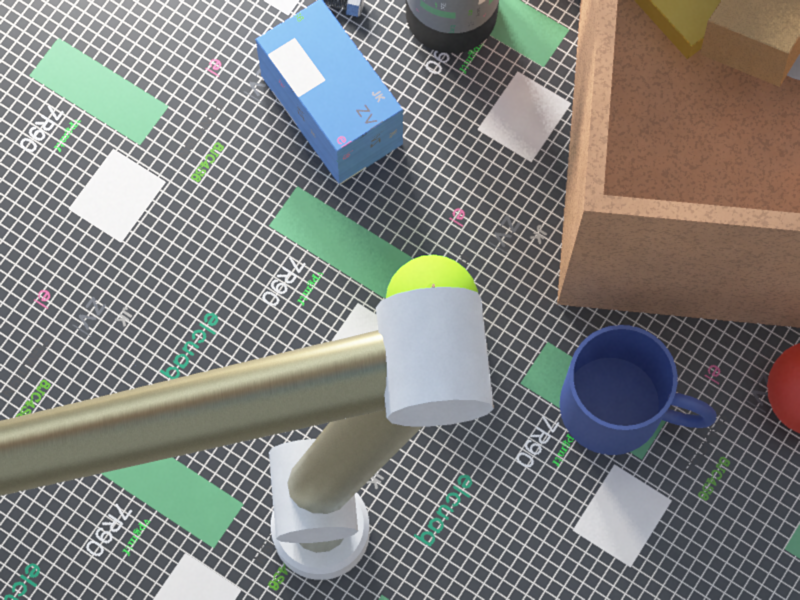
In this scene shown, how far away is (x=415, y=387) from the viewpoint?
0.991 m

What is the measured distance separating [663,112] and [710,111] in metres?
0.038

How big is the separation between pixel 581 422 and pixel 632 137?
0.851 ft

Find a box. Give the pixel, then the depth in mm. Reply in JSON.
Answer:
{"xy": [330, 91], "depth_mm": 1501}

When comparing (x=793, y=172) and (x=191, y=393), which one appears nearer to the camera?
(x=191, y=393)

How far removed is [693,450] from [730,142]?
0.256 metres

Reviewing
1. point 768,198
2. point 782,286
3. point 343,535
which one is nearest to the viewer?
point 343,535

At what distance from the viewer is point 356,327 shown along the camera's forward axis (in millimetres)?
1522

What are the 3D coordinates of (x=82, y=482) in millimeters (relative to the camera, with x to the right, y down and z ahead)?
(-243, 139, 1485)

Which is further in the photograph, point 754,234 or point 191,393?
point 754,234

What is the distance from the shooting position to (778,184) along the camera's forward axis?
1555mm

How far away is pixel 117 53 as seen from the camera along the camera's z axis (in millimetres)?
1589

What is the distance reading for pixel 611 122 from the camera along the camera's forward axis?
61.80 inches

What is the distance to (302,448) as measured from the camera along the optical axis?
1.304 metres

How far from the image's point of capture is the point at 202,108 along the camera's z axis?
1.575 metres

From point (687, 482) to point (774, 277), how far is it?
0.592 ft

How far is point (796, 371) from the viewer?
1449 mm

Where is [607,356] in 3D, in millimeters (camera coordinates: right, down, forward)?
(161, 44, 1507)
